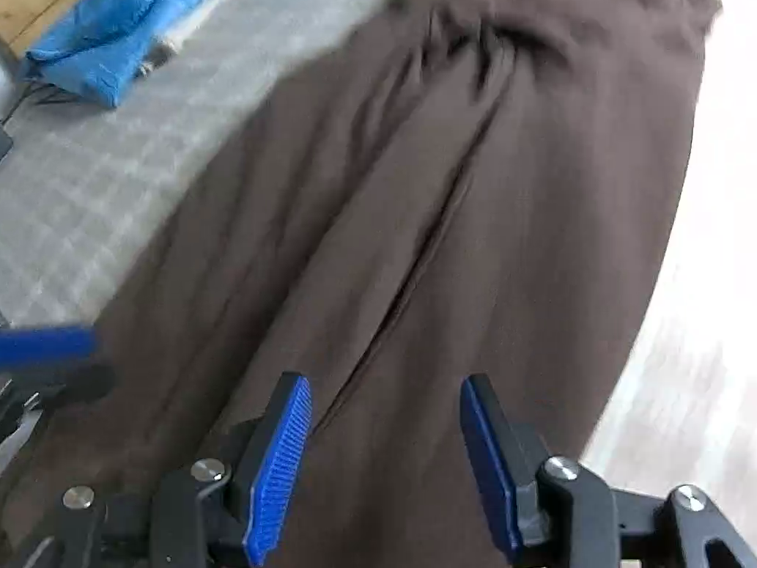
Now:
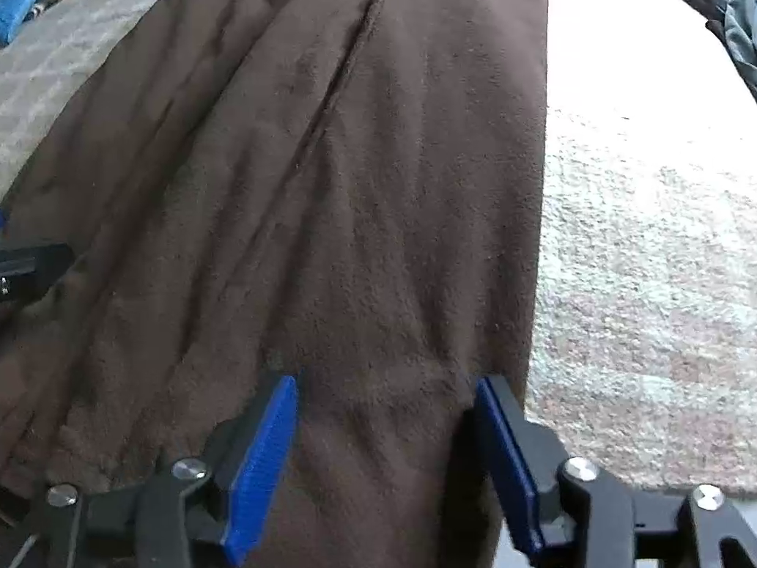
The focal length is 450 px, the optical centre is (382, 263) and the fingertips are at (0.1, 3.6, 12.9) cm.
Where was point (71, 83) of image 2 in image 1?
[158, 203]
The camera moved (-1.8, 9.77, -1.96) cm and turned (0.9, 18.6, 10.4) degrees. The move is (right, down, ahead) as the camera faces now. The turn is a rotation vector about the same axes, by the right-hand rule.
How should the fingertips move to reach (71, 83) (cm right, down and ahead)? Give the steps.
Same point in image 1: (158, 203)
Lens distortion: too large to triangulate
Depth ≈ 20.9 cm
Right of the camera ≈ -19.0 cm
Down from the camera ≈ -10.9 cm
Offset = (right, down, depth) - fingertips = (-19.0, -10.9, 20.9) - (0.1, 3.6, 12.9) = (-19.1, -14.5, 8.0) cm
Would the fingertips close on that exact spot? no
